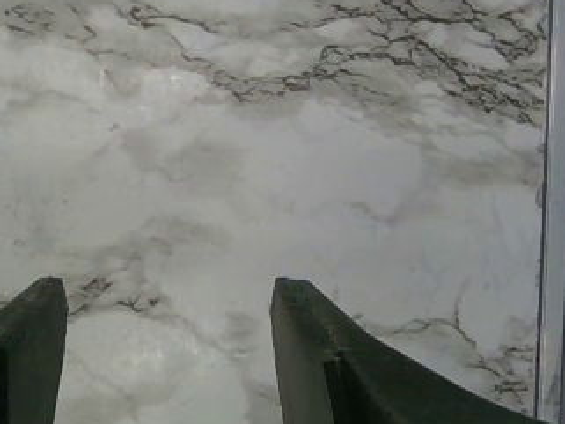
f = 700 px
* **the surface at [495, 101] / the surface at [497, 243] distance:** 6 cm.
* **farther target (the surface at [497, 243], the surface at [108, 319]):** The surface at [497, 243].
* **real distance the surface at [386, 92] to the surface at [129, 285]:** 12 cm.
